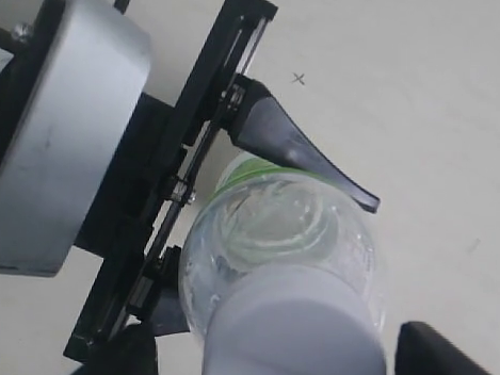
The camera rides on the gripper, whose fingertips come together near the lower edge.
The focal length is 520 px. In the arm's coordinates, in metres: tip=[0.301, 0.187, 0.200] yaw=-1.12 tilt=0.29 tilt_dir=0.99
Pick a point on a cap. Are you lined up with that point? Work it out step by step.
Cap: pixel (293, 358)
Where the gripper would land: (278, 363)
Offset right in the image ~ 0.004 m
Offset up in the image ~ 0.007 m
Image right, in the arm's axes = (cos(yaw), sin(yaw)) = (cos(-1.12), sin(-1.12)) = (0.436, -0.900)
Image up, in the arm's axes = (-sin(yaw), cos(yaw)) = (0.900, 0.436)
Move = offset right * image right + offset up * image up = 0.004 * (0.436, -0.900) + 0.007 * (0.900, 0.436) = (0.008, -0.001) m
New position = tip + move = (0.301, 0.187) + (0.008, -0.001) = (0.309, 0.186) m
Distance to move = sqrt(0.008**2 + (-0.001)**2) = 0.008 m
Lined up (within 0.02 m)? 0.008 < 0.02, so yes
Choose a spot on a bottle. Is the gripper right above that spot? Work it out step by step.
Bottle: pixel (281, 284)
Where the gripper would land: (278, 363)
Offset right in the image ~ 0.001 m
Offset up in the image ~ 0.021 m
Image right, in the arm's axes = (cos(yaw), sin(yaw)) = (cos(-1.12), sin(-1.12)) = (0.436, -0.900)
Image up, in the arm's axes = (-sin(yaw), cos(yaw)) = (0.900, 0.436)
Move = offset right * image right + offset up * image up = 0.001 * (0.436, -0.900) + 0.021 * (0.900, 0.436) = (0.019, 0.008) m
New position = tip + move = (0.301, 0.187) + (0.019, 0.008) = (0.320, 0.195) m
Distance to move = sqrt(0.019**2 + 0.008**2) = 0.021 m
Lined up (within 0.02 m)? 0.021 >= 0.02, so no
